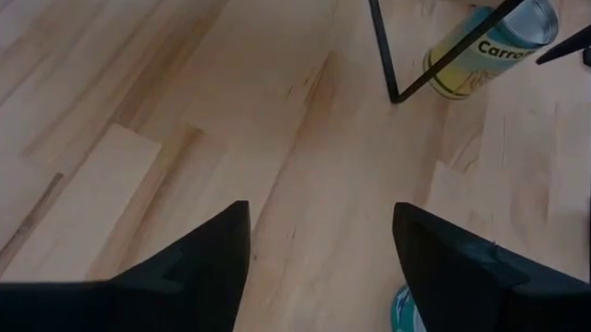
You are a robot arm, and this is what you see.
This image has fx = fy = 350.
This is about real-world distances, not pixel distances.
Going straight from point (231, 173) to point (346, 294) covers 0.134 metres.
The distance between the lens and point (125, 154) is 0.263 metres.
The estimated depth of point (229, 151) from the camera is 0.286 metres.
